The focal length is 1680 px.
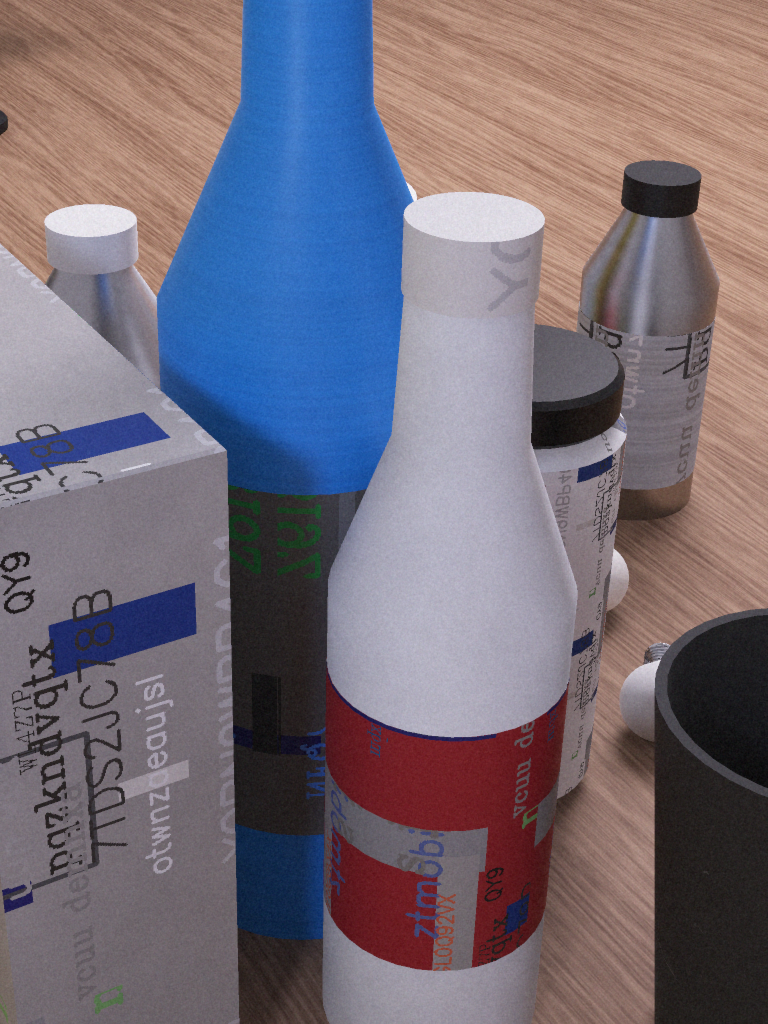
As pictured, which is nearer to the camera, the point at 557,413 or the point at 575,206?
the point at 557,413

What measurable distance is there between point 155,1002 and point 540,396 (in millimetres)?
191

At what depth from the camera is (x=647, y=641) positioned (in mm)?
628

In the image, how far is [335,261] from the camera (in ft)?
1.294

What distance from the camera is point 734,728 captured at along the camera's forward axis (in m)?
0.451

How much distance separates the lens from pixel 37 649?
34.3 cm

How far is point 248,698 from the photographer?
0.449m

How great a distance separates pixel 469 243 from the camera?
13.54 inches

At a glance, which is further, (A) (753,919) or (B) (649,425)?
(B) (649,425)

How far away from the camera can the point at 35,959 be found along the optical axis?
1.253ft

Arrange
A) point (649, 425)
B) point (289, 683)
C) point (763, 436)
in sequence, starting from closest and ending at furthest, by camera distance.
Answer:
point (289, 683), point (649, 425), point (763, 436)

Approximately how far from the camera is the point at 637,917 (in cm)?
50.2

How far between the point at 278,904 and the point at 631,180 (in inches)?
12.56

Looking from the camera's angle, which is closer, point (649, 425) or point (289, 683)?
point (289, 683)

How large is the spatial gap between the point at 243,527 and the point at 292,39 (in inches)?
4.71

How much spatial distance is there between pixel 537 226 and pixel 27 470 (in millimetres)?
117

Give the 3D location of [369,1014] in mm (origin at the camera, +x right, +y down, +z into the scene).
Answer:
(-4, 133, 443)

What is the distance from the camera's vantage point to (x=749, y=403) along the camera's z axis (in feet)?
2.632

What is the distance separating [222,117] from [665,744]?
847mm

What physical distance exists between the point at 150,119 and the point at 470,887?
84.3 cm

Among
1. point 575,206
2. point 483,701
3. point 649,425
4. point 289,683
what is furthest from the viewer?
point 575,206

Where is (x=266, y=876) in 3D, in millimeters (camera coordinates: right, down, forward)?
(-34, 104, 480)

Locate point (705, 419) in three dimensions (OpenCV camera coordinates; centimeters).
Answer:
(15.1, -4.3, 78.6)
